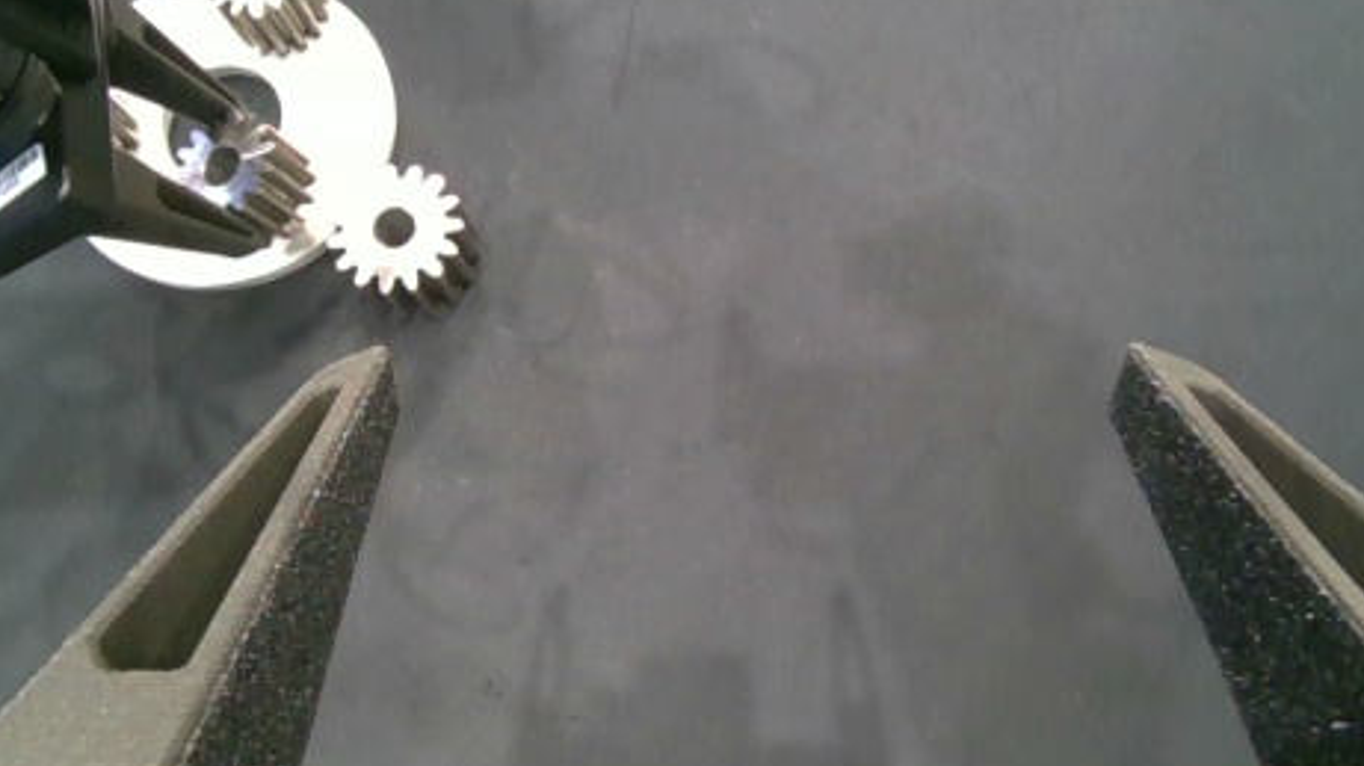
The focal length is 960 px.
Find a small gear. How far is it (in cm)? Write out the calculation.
Position in the image: (406, 241)
Opposite edges: (358, 191), (461, 293)
Apparent size = √((461 − 358)² + (293 − 191)²) = 145 px
Physical size ≈ 5.5 cm
Distance from the camera = focal length × physical size ÷ apparent size = 960 × 5.5 ÷ 145 = 36.4 cm
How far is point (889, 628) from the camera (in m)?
0.349
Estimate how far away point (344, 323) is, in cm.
37.6
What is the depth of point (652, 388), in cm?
36.9
